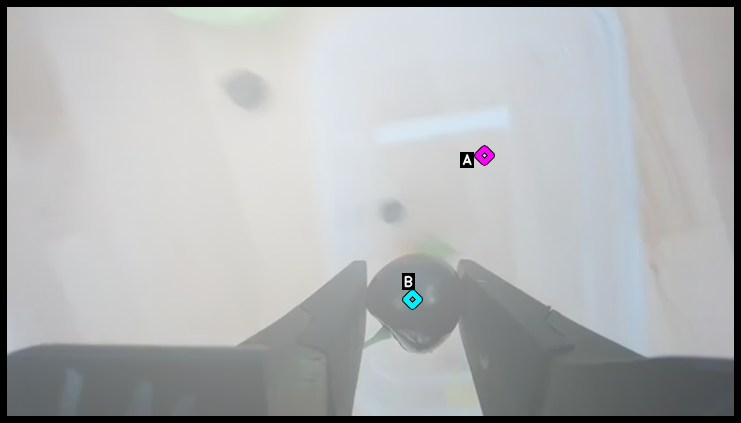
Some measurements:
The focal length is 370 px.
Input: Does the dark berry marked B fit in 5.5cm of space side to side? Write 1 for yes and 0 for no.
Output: 1
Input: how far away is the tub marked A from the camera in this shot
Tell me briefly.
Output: 22cm.
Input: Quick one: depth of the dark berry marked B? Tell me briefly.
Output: It's about 9cm away.
